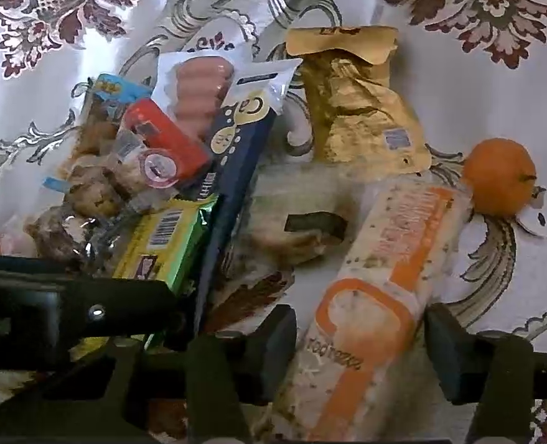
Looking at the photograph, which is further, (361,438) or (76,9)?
(76,9)

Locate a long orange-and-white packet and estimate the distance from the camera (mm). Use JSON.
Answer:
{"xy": [386, 304], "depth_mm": 151}

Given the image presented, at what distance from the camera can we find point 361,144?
0.237 metres

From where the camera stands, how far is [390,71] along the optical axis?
0.831ft

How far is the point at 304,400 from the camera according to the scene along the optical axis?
0.136 meters

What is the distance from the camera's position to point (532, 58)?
0.218 metres

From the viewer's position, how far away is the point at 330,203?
0.202m

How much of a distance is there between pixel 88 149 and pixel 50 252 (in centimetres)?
9.3

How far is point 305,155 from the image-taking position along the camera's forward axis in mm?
256

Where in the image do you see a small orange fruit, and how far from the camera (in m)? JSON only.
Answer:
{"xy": [500, 176], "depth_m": 0.187}

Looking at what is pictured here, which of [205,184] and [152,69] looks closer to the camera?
[205,184]

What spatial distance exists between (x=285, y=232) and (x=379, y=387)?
8.7 centimetres

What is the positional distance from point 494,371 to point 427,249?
0.088m

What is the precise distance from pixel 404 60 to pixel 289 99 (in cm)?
7.1

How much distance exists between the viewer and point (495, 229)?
19.3cm

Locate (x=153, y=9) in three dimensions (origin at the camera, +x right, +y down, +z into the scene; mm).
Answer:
(-107, -174, 352)

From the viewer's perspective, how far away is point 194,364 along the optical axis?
3.39 inches

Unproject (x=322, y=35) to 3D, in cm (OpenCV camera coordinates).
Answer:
(2.6, -10.8, 25.3)

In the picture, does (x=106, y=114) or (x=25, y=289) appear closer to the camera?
(x=25, y=289)
